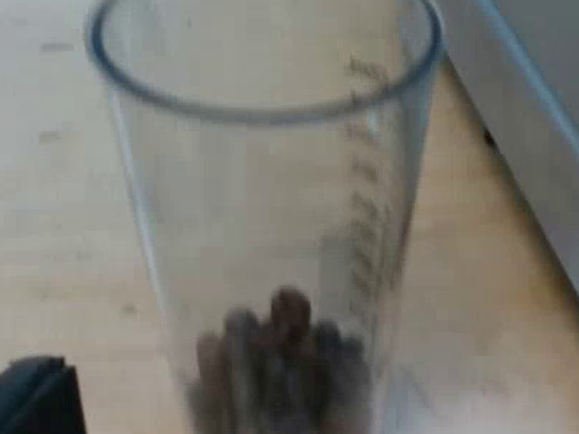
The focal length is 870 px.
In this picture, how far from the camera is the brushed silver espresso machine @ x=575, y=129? approx. 0.218 m
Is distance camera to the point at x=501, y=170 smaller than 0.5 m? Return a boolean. true
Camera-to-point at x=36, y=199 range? approx. 0.278 m
